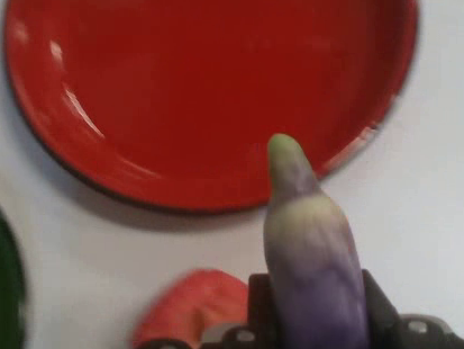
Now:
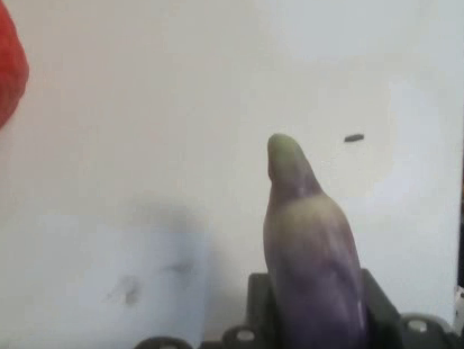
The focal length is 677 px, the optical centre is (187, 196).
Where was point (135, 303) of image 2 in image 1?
out of view
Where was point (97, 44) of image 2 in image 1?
hidden
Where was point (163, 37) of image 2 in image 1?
hidden
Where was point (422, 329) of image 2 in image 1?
on the gripper
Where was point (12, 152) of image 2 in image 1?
out of view
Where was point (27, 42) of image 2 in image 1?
hidden
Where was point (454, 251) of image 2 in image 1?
out of view
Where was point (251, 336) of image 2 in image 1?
on the gripper
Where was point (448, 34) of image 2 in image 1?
out of view
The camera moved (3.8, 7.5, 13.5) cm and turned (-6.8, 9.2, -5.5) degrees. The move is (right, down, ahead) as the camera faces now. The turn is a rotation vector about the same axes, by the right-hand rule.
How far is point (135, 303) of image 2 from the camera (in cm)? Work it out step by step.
In image 1: out of view, so can't triangulate
Estimated depth ≈ 25.1 cm
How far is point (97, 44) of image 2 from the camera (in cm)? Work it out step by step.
In image 1: hidden, so can't triangulate
Estimated depth ≈ 26.0 cm
